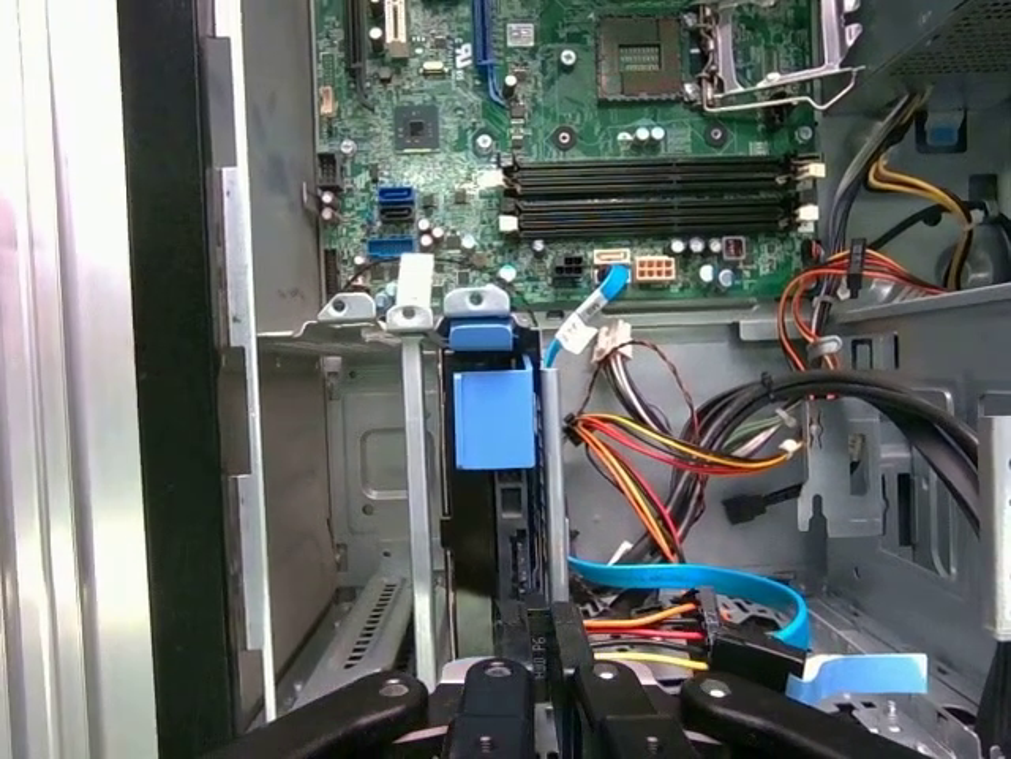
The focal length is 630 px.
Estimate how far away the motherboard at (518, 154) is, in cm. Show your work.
True size: about 23.8 cm
Edges: (319, 154), (811, 154)
Size in the image = 811 - 319 = 492 px
Distance = focal length * true size / size in the image = 630 * 23.8 / 492 = 30.5 cm
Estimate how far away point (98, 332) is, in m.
0.319
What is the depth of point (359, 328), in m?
0.178
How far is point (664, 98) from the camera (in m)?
0.303
